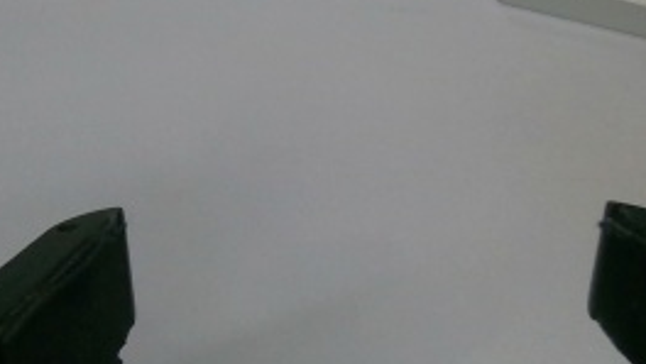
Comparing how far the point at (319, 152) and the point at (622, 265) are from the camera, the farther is the point at (319, 152).
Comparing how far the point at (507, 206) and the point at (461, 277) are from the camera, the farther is the point at (507, 206).
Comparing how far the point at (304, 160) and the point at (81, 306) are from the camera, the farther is the point at (304, 160).
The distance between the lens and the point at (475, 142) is 27.6cm.
